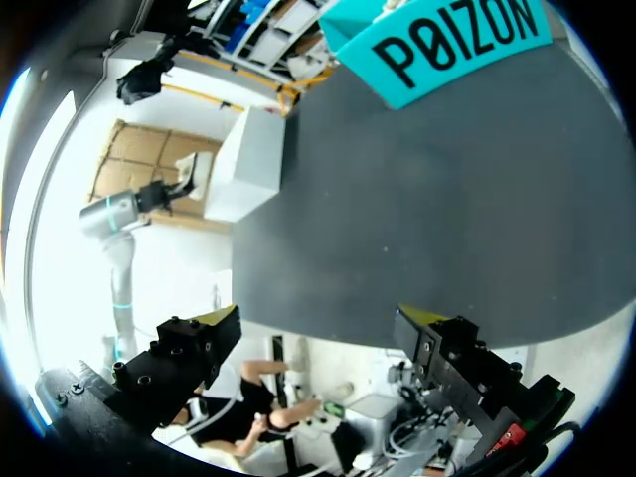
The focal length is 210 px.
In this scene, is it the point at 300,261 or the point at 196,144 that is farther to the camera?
the point at 196,144

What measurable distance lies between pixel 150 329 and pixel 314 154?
1.583m

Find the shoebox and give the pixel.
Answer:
(446, 45)

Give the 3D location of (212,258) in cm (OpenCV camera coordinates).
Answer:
(-82.8, 17.9, 148.9)

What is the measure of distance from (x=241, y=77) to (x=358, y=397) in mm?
3053

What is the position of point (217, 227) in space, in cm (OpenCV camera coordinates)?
(-77.2, -6.7, 147.8)

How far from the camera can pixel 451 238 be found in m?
0.224

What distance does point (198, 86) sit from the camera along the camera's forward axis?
1.533 metres

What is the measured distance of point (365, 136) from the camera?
0.360m

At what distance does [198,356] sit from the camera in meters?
0.063

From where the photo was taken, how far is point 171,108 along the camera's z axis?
1.400 metres

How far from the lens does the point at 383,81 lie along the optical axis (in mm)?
250

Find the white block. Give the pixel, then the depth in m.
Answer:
(254, 163), 0.545 m

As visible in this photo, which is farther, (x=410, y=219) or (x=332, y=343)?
(x=332, y=343)

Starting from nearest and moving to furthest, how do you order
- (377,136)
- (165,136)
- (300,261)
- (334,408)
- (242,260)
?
(377,136), (300,261), (242,260), (334,408), (165,136)

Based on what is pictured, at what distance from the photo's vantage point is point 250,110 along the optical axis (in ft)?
1.845

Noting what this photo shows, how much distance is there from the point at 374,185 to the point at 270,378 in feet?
6.390

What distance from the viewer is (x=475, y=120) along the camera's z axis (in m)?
0.198

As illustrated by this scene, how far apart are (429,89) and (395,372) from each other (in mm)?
1039
